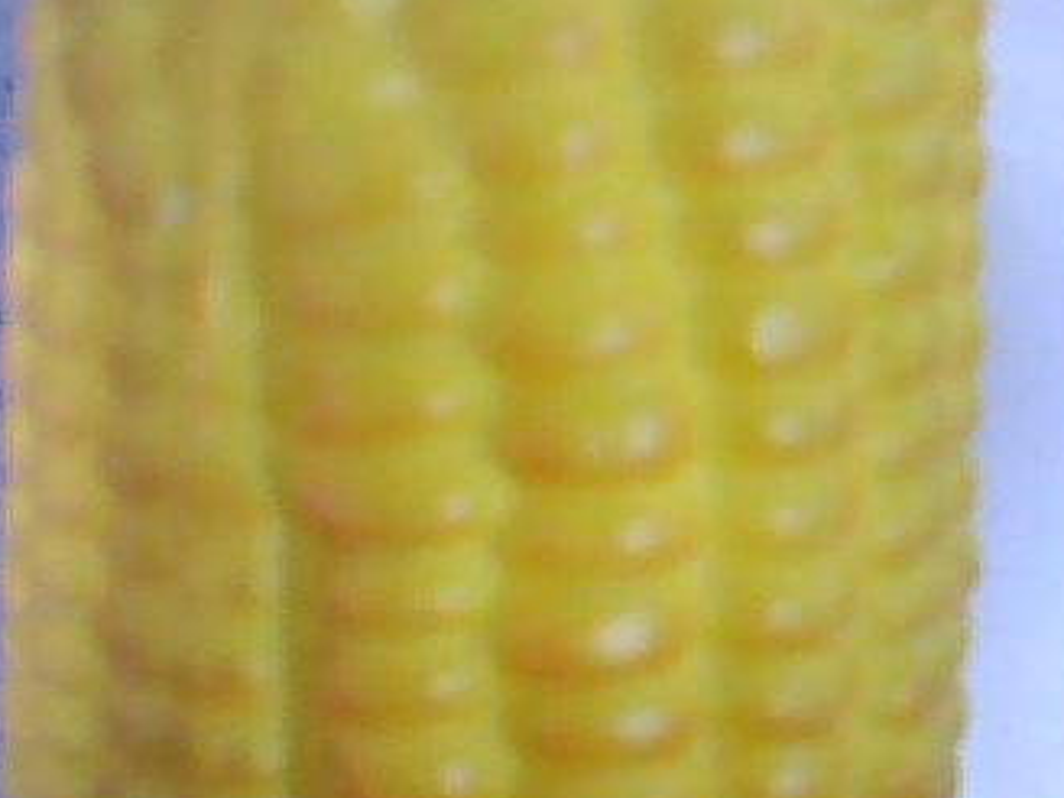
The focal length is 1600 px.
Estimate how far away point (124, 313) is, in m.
0.072
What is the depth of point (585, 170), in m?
0.069
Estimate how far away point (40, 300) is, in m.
0.076
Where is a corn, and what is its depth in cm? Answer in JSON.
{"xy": [494, 329], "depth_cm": 6.9}
